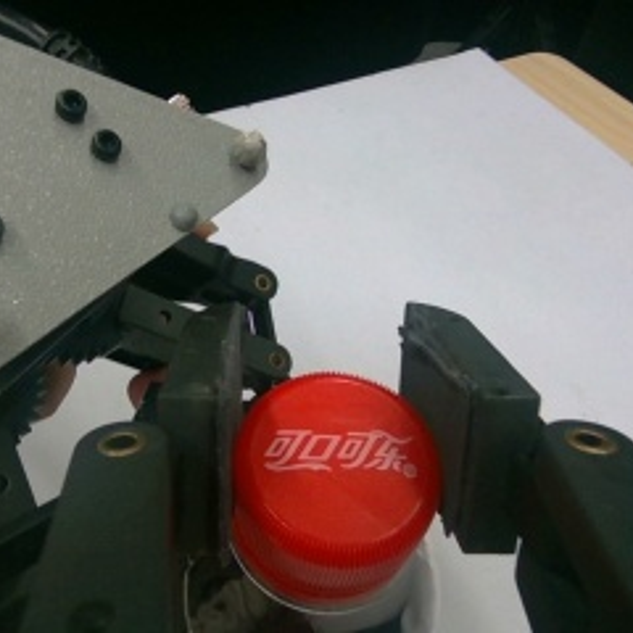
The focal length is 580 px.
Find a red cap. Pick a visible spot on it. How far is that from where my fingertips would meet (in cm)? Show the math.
Where the fingertips would meet: at (318, 349), depth ≈ 11.2 cm
Red cap: at (299, 515), depth ≈ 7.7 cm
Forward = object depth − fingertip depth = 7.7 − 11.2 = -3.5 cm
Right of the fingertips ≈ -0.5 cm
Down from the fingertips ≈ 2.0 cm
Total distance = √(forward² + right² + down²) = √((-3.5)² + (-0.5)² + 2.0²) = 4.1 cm
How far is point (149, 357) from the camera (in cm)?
14.8
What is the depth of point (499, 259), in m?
0.380
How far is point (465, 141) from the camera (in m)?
0.462
